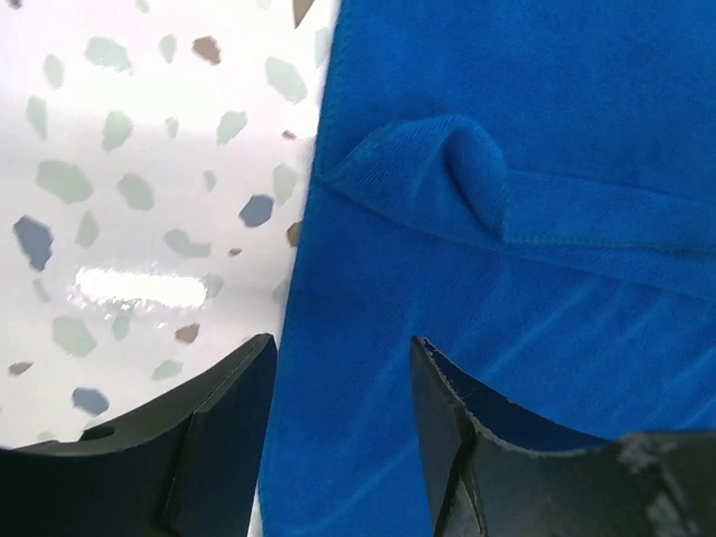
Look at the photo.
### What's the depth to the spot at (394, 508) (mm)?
Approximately 241 millimetres.

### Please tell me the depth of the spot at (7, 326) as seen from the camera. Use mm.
Approximately 180 millimetres.

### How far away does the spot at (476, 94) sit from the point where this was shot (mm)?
Approximately 191 millimetres.

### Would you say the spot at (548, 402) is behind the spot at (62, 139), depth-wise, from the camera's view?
Yes.

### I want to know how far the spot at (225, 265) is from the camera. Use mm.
Approximately 192 millimetres.

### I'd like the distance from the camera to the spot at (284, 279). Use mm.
Approximately 199 millimetres.

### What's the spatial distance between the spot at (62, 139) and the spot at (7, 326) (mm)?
Approximately 81 millimetres.

